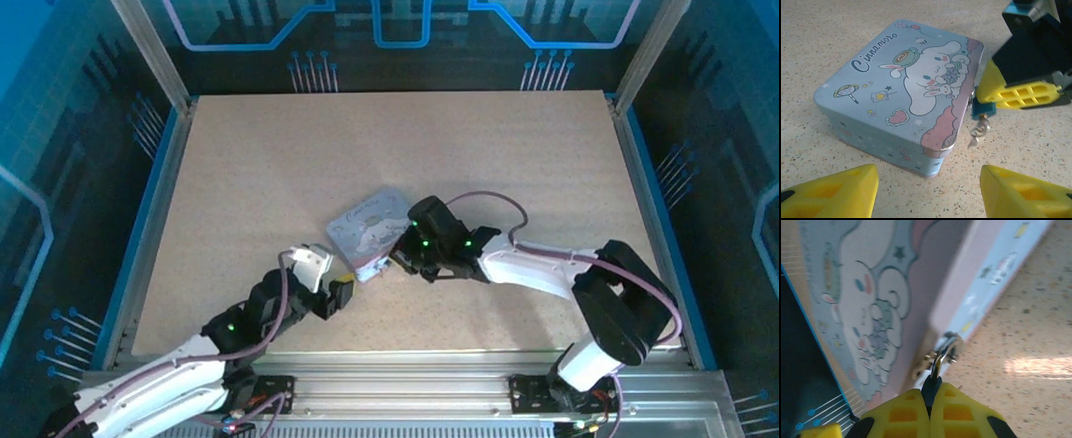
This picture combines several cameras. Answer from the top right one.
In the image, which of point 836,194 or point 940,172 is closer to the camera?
point 836,194

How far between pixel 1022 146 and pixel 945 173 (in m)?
0.12

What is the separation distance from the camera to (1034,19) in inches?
7.26

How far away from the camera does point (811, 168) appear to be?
0.19 m

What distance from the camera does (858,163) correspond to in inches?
7.79

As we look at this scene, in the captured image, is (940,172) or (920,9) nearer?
(940,172)

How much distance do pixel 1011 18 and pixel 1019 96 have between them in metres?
0.10

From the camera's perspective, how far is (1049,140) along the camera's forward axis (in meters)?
0.25

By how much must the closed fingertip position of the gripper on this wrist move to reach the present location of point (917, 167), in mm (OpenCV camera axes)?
(-9, 24, 85)

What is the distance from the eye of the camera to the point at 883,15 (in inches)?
16.39

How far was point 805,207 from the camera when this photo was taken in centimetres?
6.0

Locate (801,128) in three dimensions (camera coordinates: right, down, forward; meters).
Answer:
(-0.150, 0.024, 0.215)

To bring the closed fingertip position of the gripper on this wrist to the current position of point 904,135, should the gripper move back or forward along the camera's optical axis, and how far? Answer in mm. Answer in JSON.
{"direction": "forward", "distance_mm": 44}

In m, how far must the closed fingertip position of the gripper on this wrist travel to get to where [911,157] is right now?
0.07

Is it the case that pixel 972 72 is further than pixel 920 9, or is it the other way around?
pixel 920 9

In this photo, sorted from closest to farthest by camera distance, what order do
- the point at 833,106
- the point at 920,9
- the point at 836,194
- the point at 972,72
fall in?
the point at 836,194, the point at 833,106, the point at 972,72, the point at 920,9

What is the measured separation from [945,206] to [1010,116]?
165 mm

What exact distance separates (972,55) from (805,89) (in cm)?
23.3

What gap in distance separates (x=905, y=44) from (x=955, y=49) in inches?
2.36

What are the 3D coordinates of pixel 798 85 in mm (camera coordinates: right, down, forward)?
(-182, -33, 254)

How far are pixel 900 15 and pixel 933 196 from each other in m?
0.40

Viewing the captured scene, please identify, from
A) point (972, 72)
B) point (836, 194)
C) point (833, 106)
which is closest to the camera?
point (836, 194)

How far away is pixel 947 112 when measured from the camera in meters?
0.15

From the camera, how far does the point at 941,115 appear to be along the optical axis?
15.1 centimetres

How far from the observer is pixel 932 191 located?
190 millimetres

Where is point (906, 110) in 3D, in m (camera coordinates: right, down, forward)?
(-0.016, 0.001, 0.151)

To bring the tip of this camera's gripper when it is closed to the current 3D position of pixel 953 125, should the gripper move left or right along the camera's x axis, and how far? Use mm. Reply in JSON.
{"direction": "right", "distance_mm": 22}
